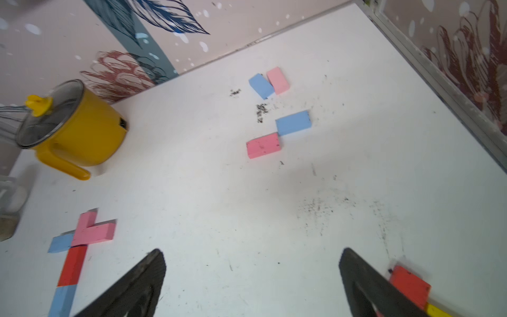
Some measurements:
Getting the TCP in line with the red block at (410, 285) takes 17.3 centimetres to the right and 11.7 centimetres down.
In the gripper's forward direction, the gap from the tips to the red block at (410, 285) measures 5.4 centimetres.
